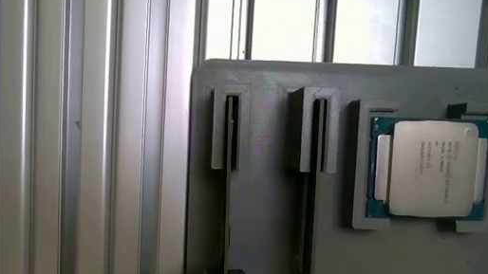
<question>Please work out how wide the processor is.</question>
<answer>About 5.1 cm.</answer>
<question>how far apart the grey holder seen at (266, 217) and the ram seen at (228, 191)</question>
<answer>About 2.5 cm.</answer>
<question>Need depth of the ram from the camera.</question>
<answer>About 16.9 cm.</answer>
